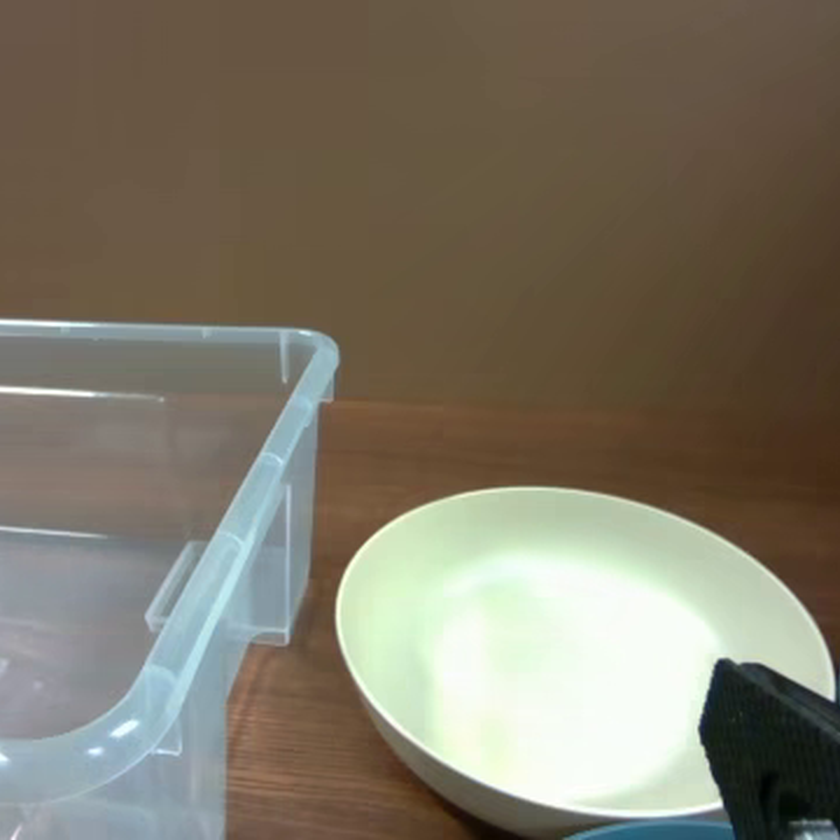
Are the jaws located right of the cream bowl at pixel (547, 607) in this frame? No.
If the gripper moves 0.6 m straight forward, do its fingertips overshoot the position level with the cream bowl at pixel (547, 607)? Yes.
